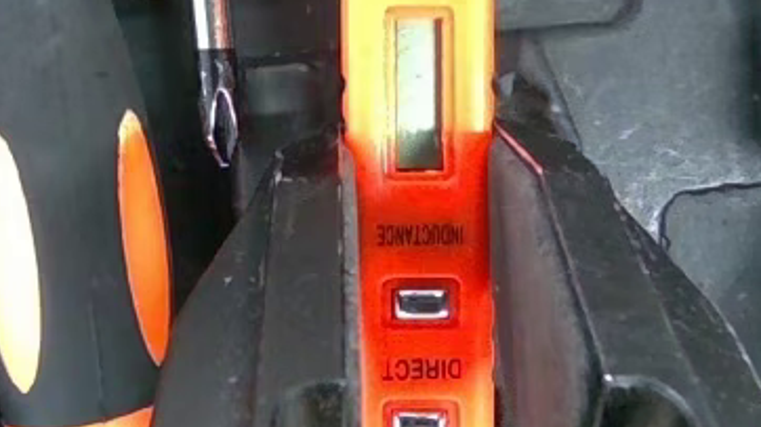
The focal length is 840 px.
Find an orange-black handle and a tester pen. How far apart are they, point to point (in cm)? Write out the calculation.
Orange-black handle: at (57, 234), depth ≈ 9.4 cm
Tester pen: at (417, 22), depth ≈ 9.0 cm
Offset in the image plane ≈ 4.7 cm
Depth offset = 9.4 - 9.0 = 0.4 cm
Straight-line distance = √(offset in the image plane² + depth offset²) = √(4.7² + 0.4²) = 4.7 cm
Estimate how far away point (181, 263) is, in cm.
11.0
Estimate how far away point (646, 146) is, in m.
0.119
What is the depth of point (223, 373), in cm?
6.1
